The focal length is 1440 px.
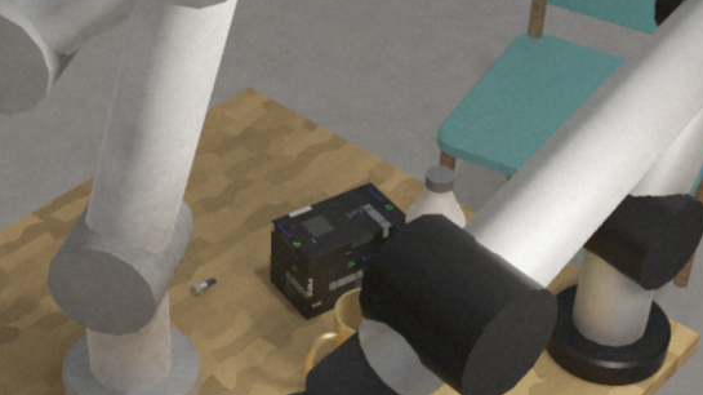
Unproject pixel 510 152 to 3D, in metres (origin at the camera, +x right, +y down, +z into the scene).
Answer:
(0.269, -0.075, 2.436)

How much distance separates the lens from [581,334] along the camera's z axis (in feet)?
5.059

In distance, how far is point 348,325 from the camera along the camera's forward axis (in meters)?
1.508

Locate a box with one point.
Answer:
[330, 247]

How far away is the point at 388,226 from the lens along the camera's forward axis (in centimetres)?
158.5

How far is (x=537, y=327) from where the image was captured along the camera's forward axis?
3.575ft

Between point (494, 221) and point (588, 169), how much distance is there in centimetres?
10.5

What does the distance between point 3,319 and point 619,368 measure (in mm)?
668

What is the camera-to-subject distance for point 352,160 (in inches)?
71.88

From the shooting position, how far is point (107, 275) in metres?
1.328

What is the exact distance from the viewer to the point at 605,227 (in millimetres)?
1434

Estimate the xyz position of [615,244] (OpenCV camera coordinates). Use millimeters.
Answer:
(263, 47, 1428)

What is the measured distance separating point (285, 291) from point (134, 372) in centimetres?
23.9

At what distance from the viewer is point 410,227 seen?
3.614 feet
